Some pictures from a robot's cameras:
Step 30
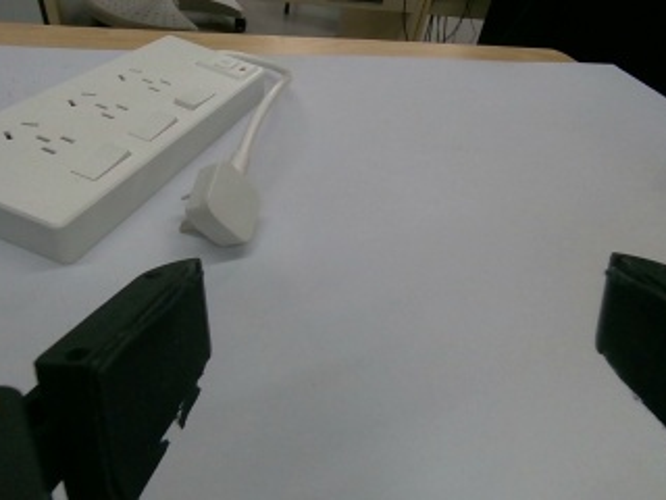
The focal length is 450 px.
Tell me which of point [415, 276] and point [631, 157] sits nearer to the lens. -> Point [415, 276].
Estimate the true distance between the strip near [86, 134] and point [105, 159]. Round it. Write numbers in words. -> Three centimetres.
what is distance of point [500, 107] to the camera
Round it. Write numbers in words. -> Forty-six centimetres.
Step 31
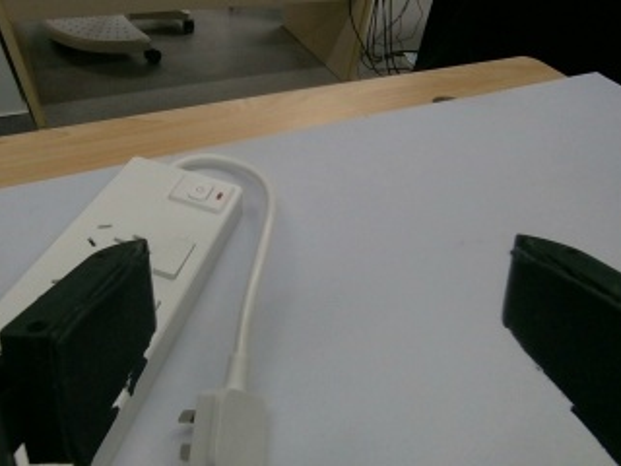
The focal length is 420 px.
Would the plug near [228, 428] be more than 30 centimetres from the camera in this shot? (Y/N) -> N.
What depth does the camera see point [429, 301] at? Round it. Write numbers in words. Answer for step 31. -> Twenty-nine centimetres.
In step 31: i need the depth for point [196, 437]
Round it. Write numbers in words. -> Eighteen centimetres.
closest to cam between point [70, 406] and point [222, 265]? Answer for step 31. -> Point [70, 406].
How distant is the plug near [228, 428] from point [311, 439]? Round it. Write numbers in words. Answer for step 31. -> Six centimetres.
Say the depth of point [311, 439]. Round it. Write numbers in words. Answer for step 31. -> Twenty-two centimetres.
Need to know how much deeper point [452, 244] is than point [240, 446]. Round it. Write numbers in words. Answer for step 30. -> Eleven centimetres.
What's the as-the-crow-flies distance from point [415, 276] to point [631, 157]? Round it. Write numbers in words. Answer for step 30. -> Thirty-three centimetres.
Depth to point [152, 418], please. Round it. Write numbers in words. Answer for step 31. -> Twenty-one centimetres.
